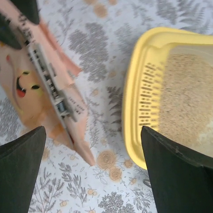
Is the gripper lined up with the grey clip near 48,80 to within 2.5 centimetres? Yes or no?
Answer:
no
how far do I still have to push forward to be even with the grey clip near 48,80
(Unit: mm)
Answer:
approximately 76 millimetres
